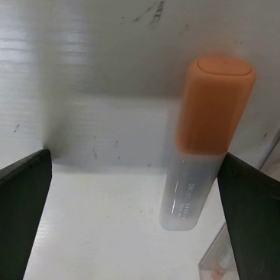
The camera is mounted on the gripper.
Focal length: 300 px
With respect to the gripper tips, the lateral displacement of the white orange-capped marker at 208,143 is 3.2 centimetres right.
